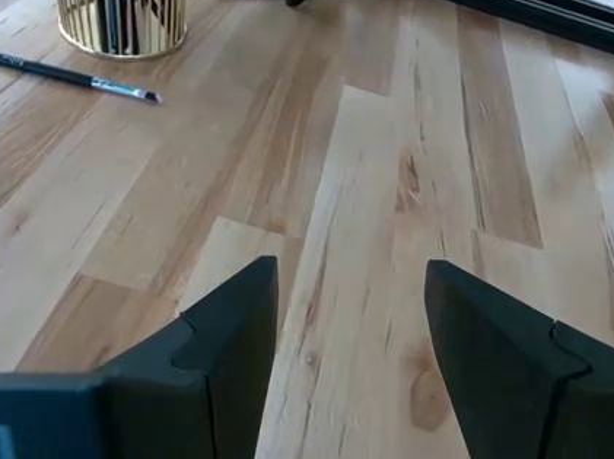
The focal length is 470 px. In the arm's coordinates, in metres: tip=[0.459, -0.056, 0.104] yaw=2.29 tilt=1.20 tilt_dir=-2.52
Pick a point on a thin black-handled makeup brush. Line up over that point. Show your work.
Thin black-handled makeup brush: at (15, 63)
Where the gripper would land: (282, 438)
Error right in the image ~ -0.168 m
Error up in the image ~ 0.180 m
Image right, in the arm's axes = (cos(yaw), sin(yaw)) = (cos(2.29), sin(2.29)) = (-0.659, 0.752)
Image up, in the arm's axes = (-sin(yaw), cos(yaw)) = (-0.752, -0.659)
Move = error right * image right + error up * image up = -0.168 * (-0.659, 0.752) + 0.180 * (-0.752, -0.659) = (-0.025, -0.245) m
New position = tip + move = (0.459, -0.056) + (-0.025, -0.245) = (0.434, -0.301) m
Distance to move = sqrt((-0.025)**2 + (-0.245)**2) = 0.246 m
Lined up before the move (within 0.02 m)? 0.246 >= 0.02, so no
